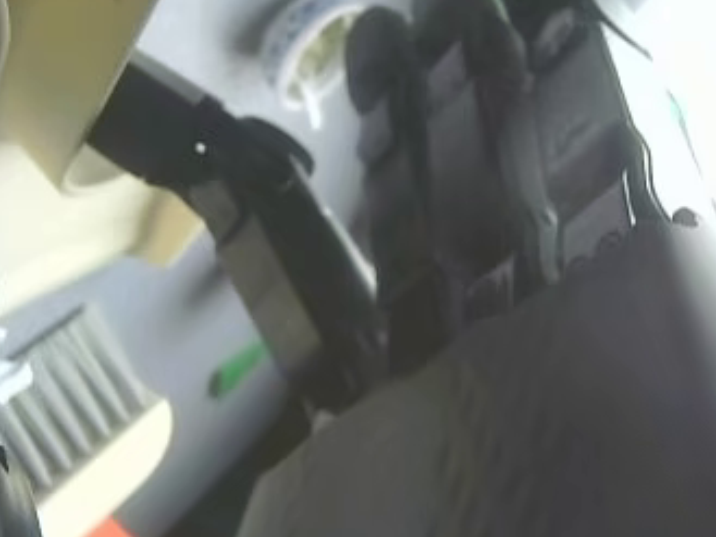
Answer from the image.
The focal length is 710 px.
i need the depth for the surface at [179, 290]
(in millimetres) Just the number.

351

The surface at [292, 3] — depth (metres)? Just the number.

0.241

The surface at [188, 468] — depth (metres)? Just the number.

0.637

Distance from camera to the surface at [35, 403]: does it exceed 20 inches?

no

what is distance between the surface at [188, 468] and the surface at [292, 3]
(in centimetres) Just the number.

49.1

